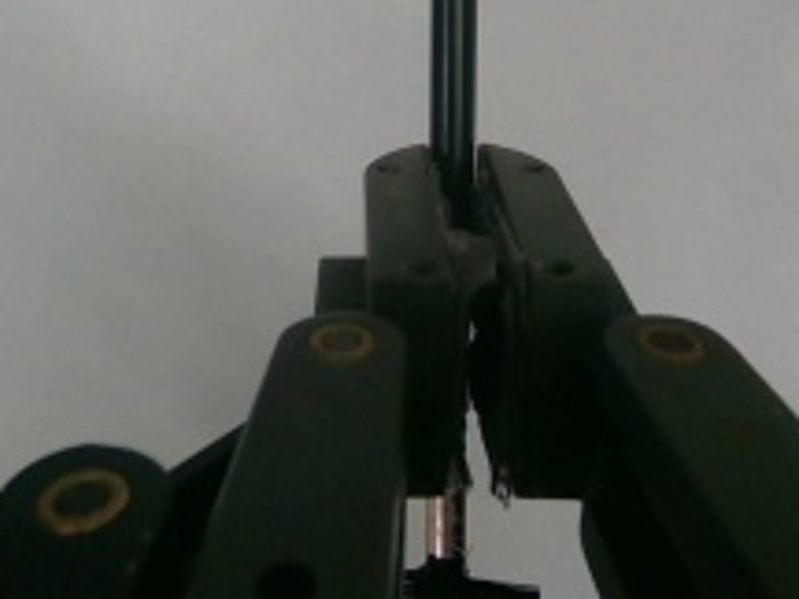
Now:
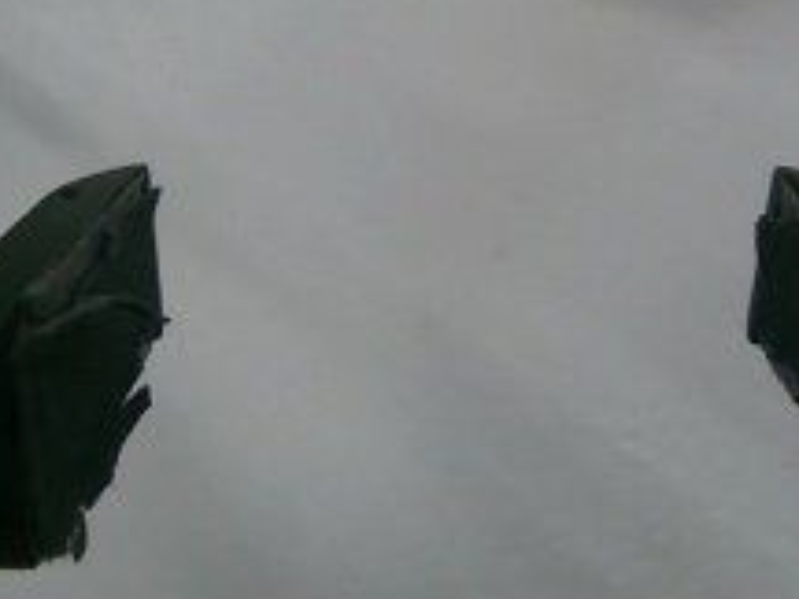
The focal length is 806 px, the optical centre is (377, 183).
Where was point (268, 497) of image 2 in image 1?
hidden
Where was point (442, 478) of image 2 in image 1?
hidden
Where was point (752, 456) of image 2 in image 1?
hidden
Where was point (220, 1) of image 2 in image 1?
out of view
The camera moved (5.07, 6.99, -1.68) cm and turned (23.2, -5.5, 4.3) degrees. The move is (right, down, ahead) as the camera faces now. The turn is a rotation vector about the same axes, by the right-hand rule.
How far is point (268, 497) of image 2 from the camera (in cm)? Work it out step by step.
In image 1: hidden, so can't triangulate
Estimated depth ~ 18.9 cm
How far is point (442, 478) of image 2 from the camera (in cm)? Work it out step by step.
In image 1: hidden, so can't triangulate
Estimated depth ~ 18.1 cm
